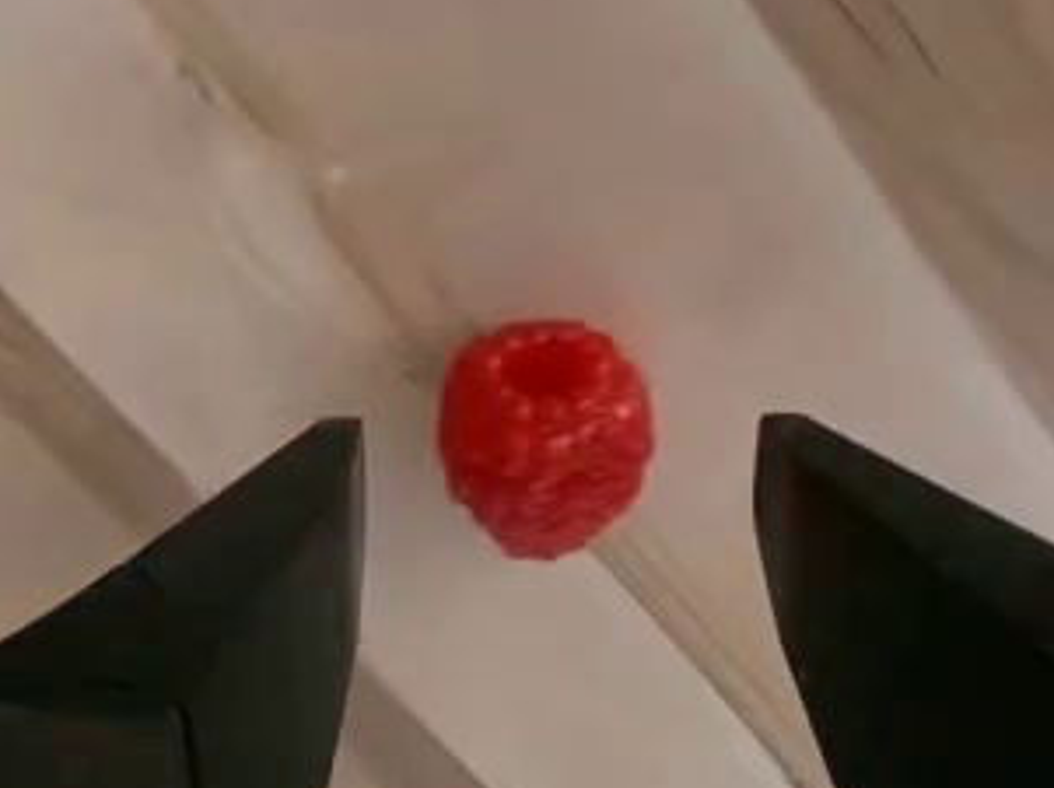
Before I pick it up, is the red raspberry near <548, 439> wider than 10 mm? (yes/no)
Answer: yes
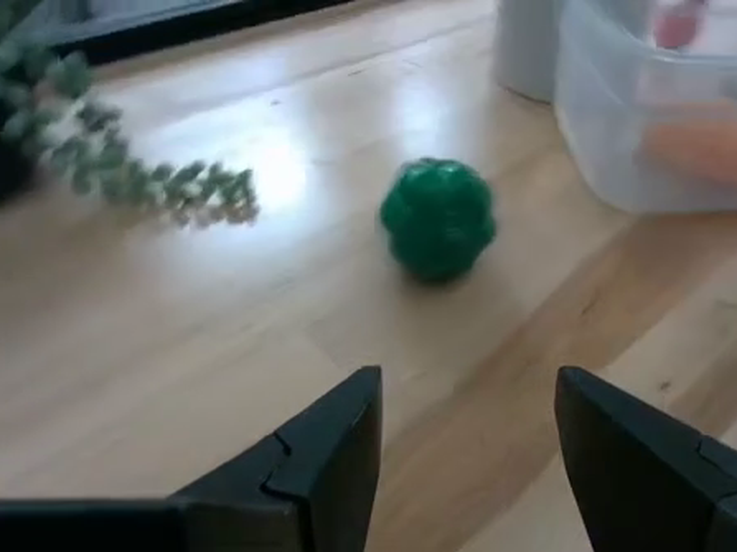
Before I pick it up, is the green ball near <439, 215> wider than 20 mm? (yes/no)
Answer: yes
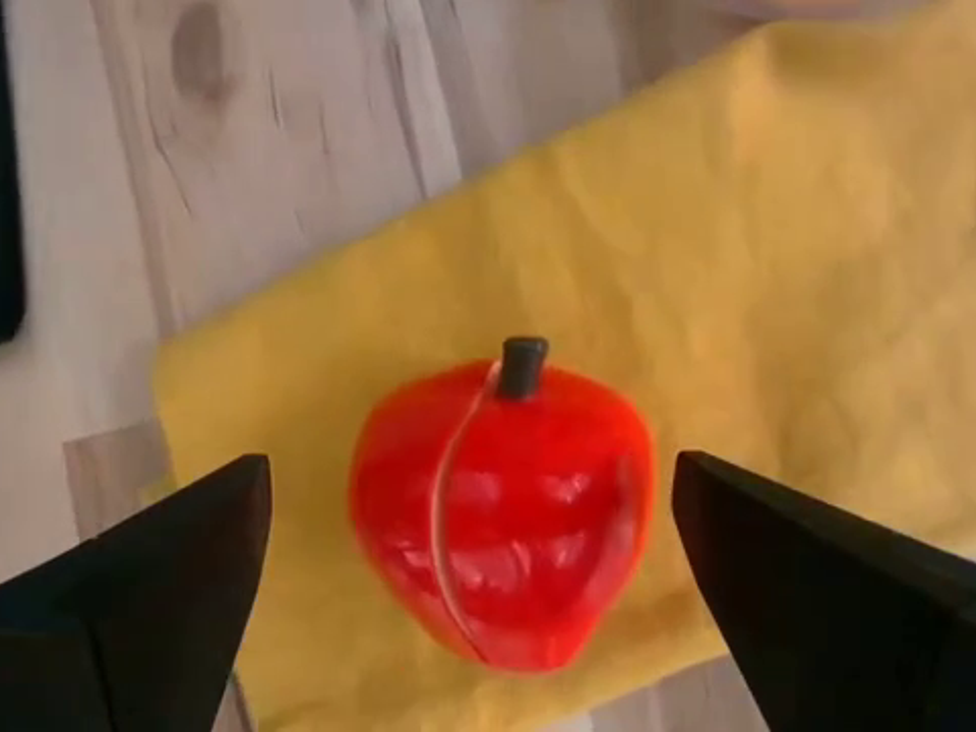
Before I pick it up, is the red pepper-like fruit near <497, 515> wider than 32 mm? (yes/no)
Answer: yes
